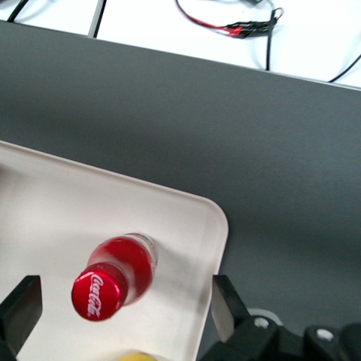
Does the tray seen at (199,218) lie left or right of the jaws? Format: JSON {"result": "right"}
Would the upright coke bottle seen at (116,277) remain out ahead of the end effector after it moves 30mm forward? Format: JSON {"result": false}
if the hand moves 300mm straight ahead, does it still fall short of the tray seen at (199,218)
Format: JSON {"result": false}
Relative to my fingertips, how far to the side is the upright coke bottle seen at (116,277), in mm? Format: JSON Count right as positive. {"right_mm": -5}
